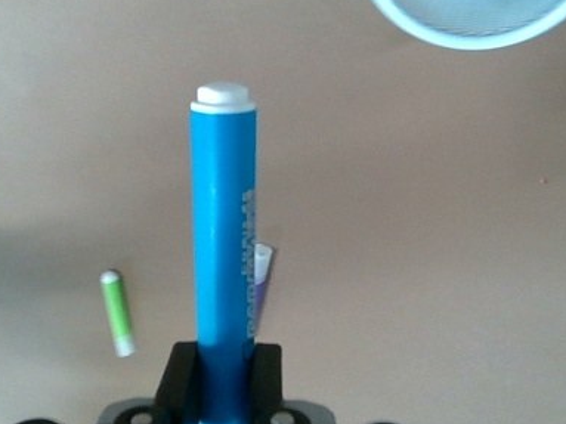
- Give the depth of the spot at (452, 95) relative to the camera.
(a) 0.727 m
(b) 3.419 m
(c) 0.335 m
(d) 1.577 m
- c
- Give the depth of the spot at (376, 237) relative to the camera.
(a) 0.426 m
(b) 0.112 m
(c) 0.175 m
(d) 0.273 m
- a
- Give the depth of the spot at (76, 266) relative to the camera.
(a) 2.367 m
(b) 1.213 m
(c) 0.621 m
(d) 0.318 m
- c
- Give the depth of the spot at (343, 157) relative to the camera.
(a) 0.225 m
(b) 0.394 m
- b
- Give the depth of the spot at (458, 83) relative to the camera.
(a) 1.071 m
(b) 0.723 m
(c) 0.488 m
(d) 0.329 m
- d
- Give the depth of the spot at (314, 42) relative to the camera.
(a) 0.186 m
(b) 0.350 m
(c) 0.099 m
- b
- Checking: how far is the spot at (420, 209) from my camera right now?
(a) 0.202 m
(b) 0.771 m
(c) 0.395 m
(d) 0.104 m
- c
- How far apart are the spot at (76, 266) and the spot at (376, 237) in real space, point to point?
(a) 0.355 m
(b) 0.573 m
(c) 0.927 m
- a
